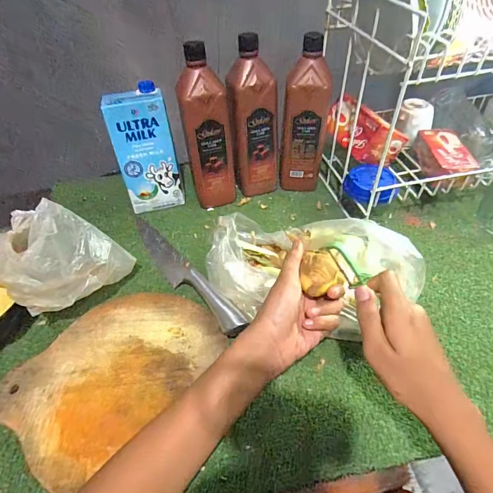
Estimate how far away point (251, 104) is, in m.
0.544
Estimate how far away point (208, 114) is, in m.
0.524
